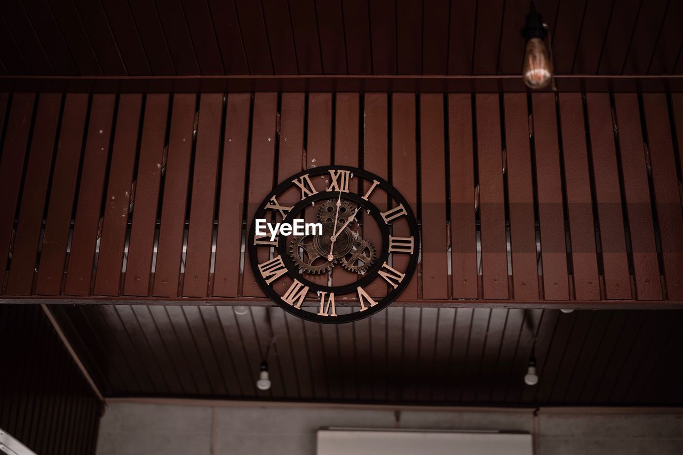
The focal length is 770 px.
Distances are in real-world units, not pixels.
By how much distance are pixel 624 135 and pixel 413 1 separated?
1767 millimetres

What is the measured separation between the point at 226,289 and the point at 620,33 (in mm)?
3090

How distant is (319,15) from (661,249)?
107 inches

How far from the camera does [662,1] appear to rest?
15.8ft

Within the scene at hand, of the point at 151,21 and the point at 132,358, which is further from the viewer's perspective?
the point at 132,358

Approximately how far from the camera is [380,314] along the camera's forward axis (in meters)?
7.07

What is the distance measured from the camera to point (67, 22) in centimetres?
515

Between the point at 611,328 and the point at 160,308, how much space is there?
4131 millimetres

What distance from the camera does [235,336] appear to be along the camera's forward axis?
7.39 m

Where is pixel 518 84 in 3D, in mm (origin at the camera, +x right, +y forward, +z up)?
(1257, 5461, 1016)

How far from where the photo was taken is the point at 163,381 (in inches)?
316

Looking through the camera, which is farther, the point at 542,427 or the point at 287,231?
the point at 542,427

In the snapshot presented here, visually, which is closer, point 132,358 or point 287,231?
point 287,231

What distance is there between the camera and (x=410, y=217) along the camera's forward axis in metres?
5.14

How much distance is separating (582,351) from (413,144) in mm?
3163

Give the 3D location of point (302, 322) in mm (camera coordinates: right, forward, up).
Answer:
(-368, 7203, -895)

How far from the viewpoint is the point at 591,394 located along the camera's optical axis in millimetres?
7875

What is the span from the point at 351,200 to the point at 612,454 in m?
4.58

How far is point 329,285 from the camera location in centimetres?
504

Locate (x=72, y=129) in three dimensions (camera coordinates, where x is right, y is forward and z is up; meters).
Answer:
(-1.93, 5.54, 0.71)

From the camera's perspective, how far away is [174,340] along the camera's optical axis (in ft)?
24.4
